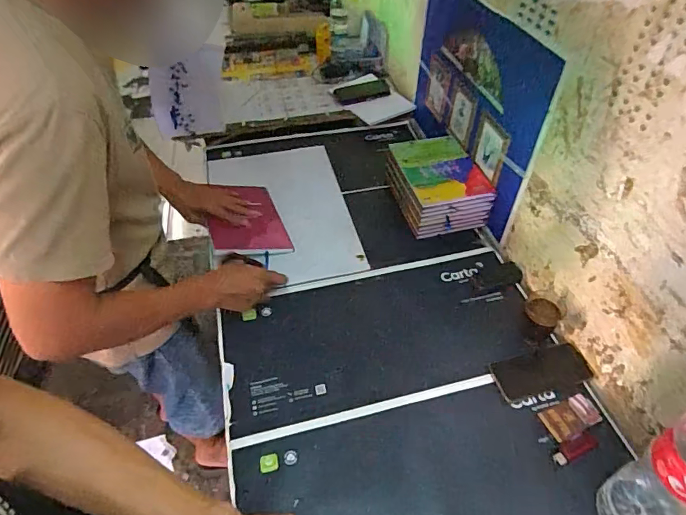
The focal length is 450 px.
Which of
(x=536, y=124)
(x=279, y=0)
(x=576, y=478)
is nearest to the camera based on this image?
(x=576, y=478)

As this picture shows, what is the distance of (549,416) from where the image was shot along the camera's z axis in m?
0.741

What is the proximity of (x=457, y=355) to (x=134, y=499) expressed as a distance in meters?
0.590

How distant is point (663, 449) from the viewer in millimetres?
504

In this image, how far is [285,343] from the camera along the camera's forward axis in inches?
33.91

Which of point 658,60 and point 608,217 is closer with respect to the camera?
point 658,60

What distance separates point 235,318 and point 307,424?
0.259 meters

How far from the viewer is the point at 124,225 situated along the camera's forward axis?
75.2 cm

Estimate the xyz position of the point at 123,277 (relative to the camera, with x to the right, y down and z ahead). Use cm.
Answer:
(-37.2, 3.3, 77.2)

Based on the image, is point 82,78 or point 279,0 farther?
point 279,0

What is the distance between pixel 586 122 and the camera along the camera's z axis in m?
0.723

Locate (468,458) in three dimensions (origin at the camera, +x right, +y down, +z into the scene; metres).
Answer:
(0.202, 0.322, 0.720)

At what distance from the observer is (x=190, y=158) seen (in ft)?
4.538

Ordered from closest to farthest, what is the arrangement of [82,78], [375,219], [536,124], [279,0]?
[82,78], [536,124], [375,219], [279,0]

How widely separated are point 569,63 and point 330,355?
65.8cm

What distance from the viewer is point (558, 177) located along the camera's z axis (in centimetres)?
80.8

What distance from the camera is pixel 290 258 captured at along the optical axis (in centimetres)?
100.5

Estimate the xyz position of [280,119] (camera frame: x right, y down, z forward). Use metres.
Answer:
(-0.196, -0.432, 1.397)

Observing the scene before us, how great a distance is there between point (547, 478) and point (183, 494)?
544 mm

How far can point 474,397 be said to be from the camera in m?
0.782

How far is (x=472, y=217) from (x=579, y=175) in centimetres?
31.2

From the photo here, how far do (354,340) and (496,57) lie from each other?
2.172 ft
